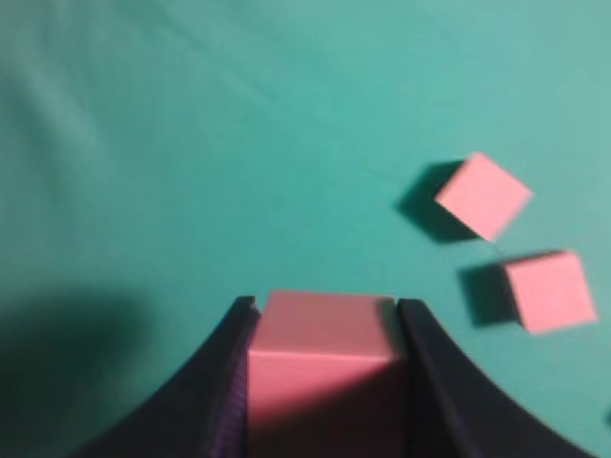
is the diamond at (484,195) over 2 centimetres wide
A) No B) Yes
B)
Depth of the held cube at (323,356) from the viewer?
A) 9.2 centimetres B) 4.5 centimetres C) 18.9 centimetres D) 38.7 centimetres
A)
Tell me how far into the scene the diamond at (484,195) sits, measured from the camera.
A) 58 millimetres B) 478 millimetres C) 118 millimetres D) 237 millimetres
D)
